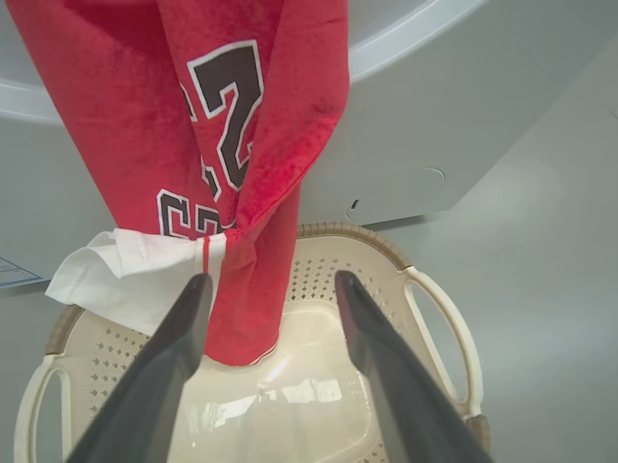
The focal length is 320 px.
What is the depth value of the spot at (550,319) in centimetres? Round it.
Answer: 40cm
What distance is there between the spot at (89,110) and the spot at (11,101) in centimetres? Round it.
Answer: 6cm
Between the spot at (596,413) and the spot at (11,101), which is further from where the shot was taken?
Answer: The spot at (596,413)
